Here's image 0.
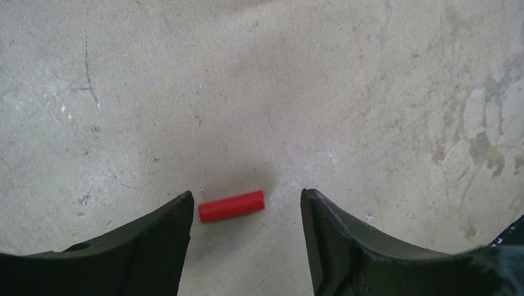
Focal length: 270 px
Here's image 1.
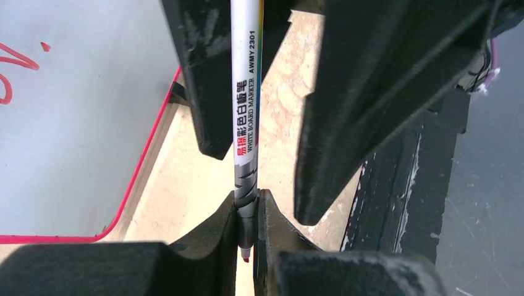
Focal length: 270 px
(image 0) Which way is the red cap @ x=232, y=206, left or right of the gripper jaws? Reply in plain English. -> The lateral correction needed for the red cap @ x=232, y=206 is to the left.
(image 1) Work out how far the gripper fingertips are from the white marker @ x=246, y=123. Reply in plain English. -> The white marker @ x=246, y=123 sits 60mm from the gripper's fingertips.
